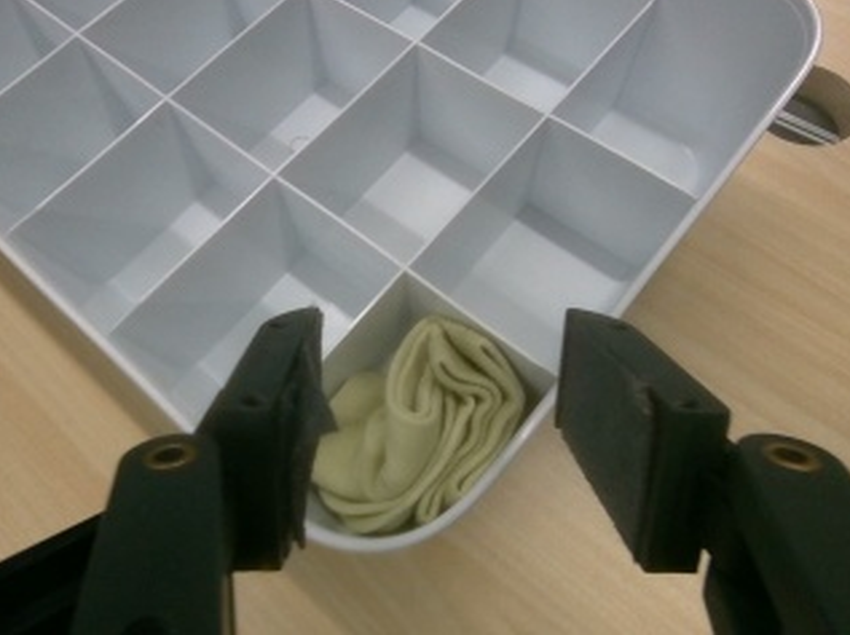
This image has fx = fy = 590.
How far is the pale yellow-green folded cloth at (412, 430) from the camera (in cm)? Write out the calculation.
True size ≈ 7.1 cm
Edge pixels: (331, 512), (498, 345)
Size in the image = √((498 - 331)² + (512 - 345)²) = 236 px
Distance from the camera = focal length × true size / size in the image = 590 × 7.1 / 236 = 17.8 cm
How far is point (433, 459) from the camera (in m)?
0.173
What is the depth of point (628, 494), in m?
0.076
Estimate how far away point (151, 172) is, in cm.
24.3
